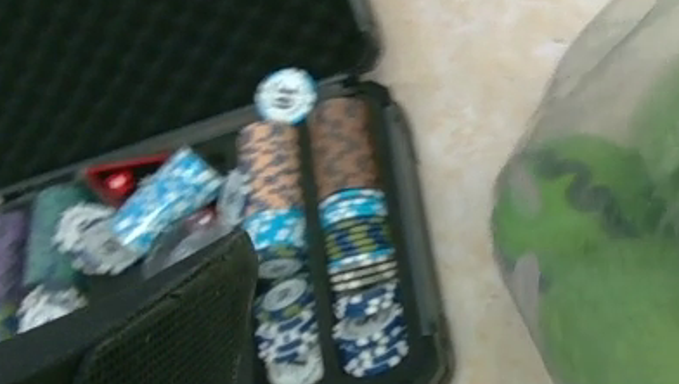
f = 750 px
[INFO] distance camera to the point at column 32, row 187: 59.1 cm
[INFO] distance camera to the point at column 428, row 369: 41.2 cm
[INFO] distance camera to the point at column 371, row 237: 44.4 cm
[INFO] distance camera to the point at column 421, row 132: 53.6 cm
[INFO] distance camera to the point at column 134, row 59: 56.6 cm
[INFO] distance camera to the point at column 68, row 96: 58.5 cm
